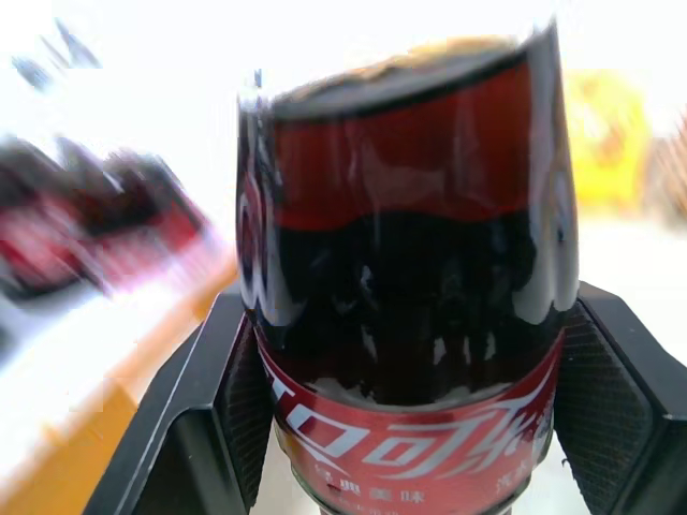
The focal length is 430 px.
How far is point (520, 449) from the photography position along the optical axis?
6.3 centimetres

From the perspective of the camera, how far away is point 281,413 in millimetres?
65

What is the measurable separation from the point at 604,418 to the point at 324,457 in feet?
0.137

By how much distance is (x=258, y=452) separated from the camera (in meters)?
0.068

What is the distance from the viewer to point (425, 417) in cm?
5.6

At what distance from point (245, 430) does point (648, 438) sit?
55 millimetres

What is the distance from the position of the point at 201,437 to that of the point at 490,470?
4.2 cm

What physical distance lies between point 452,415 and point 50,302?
227 millimetres

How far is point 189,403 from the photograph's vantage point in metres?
0.056

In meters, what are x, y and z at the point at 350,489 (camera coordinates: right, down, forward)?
(0.002, 0.035, 0.063)

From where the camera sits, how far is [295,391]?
6.0cm

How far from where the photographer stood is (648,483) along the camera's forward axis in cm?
5.6

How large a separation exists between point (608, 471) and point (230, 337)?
0.059 m

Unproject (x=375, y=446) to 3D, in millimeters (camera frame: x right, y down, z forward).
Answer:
(5, 26, 58)

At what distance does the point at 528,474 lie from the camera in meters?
0.069

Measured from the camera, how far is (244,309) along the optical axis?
0.230 feet

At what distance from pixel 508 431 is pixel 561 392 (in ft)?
0.055

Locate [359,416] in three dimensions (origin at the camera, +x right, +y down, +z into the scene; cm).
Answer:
(0.3, 2.2, 5.7)
